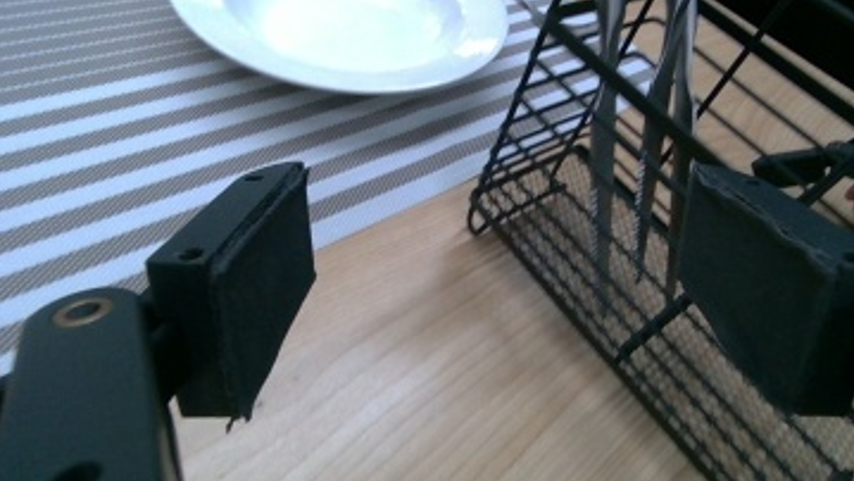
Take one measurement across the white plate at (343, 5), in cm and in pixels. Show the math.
Real size ≈ 20.5 cm
Edge pixels: (172, 4), (503, 4)
Size in the image = 503 − 172 = 331 px
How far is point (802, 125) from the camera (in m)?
0.416
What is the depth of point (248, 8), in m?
0.324
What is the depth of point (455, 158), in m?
0.301
